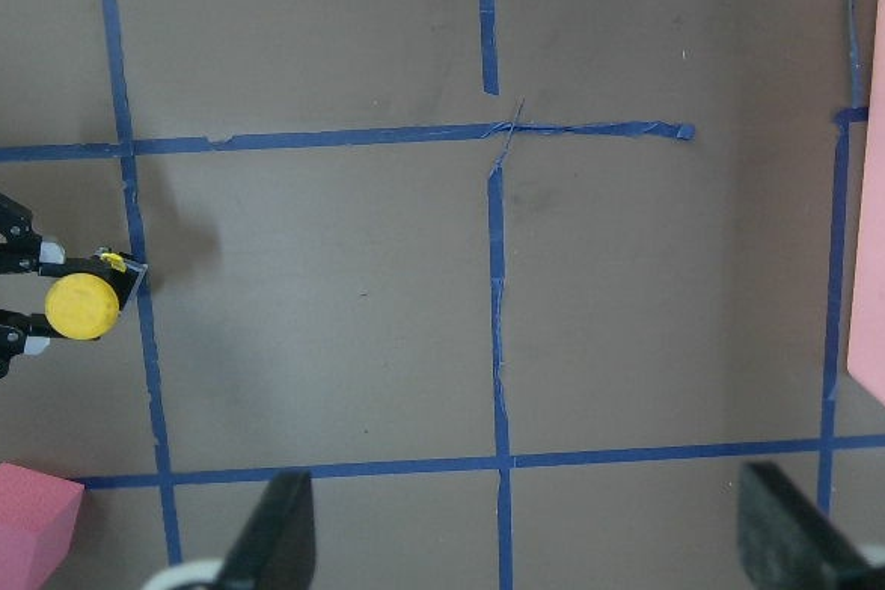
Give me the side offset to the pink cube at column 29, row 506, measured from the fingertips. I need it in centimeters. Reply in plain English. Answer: Lining my fingers up with the pink cube at column 29, row 506 takes a sideways move of 30.8 centimetres left.
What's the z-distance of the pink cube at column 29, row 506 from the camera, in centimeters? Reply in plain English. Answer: Looking through the camera, the pink cube at column 29, row 506 is about 46.5 centimetres away.
